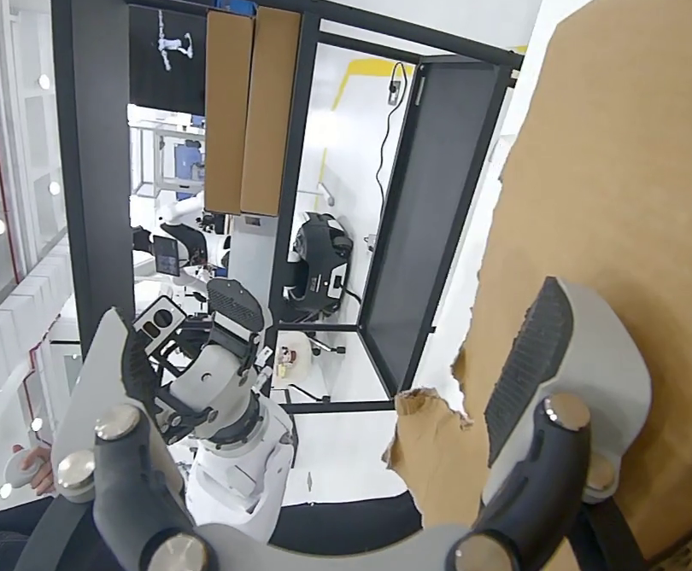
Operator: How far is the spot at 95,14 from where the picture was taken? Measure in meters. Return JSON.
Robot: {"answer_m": 0.566}
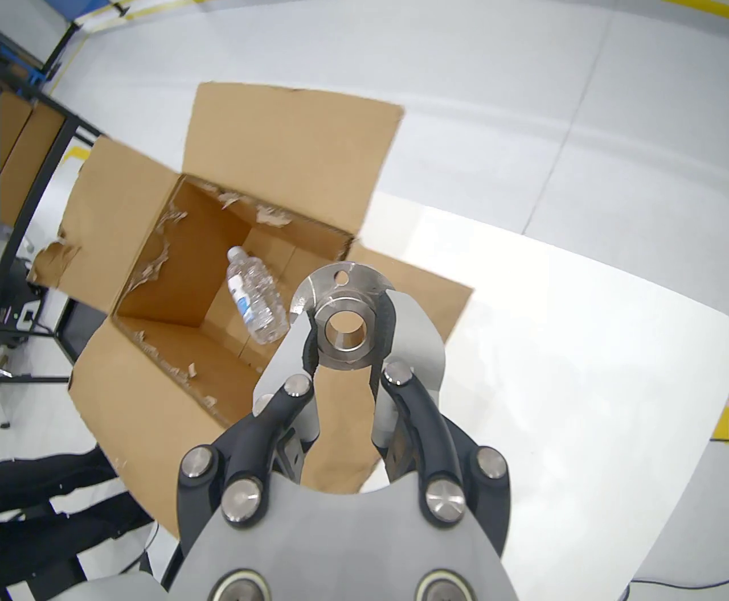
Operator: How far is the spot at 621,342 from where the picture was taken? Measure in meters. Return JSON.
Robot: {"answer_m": 0.307}
